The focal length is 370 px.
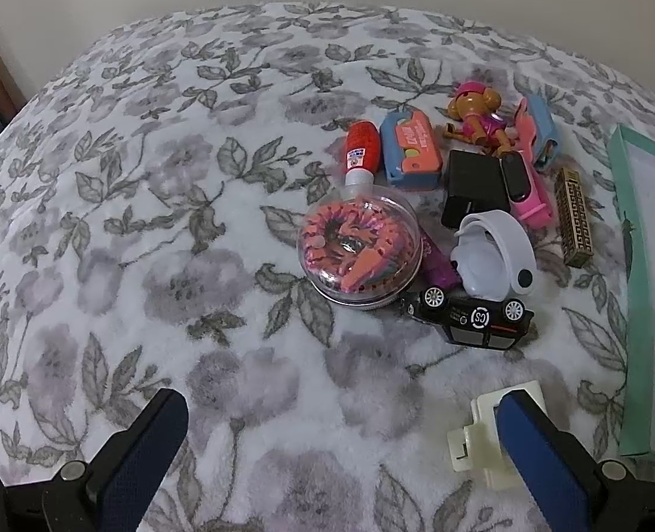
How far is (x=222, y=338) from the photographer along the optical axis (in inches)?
8.21

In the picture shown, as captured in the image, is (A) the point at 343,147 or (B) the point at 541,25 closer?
(A) the point at 343,147

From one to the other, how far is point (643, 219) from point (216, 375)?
351 millimetres

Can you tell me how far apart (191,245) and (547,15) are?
0.540 meters

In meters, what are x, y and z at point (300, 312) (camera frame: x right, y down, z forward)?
(-0.016, 0.027, 0.212)

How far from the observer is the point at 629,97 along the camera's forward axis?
0.320m

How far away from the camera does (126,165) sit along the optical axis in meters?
0.296

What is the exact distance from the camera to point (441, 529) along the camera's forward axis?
0.475 ft

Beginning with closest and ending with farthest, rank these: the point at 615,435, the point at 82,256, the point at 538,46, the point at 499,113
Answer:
the point at 615,435 → the point at 82,256 → the point at 499,113 → the point at 538,46

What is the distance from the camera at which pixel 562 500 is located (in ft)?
0.195

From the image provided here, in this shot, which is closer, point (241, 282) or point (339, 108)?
point (241, 282)

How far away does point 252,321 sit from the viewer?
0.212 metres

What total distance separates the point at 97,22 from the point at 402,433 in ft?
3.217

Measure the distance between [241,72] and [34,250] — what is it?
28.1 cm

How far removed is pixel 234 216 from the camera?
254 millimetres

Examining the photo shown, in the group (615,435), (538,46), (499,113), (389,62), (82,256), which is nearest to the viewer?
(615,435)

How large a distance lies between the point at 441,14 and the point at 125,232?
19.37 inches

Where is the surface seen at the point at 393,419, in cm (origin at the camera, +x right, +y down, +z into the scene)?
(3.4, 8.0, 17.8)

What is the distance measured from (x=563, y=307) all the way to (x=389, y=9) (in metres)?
0.455

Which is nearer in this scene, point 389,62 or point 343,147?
point 343,147

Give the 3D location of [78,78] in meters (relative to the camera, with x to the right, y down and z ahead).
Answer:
(-0.411, -0.315, 0.445)

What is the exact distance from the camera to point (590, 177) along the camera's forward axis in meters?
0.253

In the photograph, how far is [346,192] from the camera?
0.792 ft
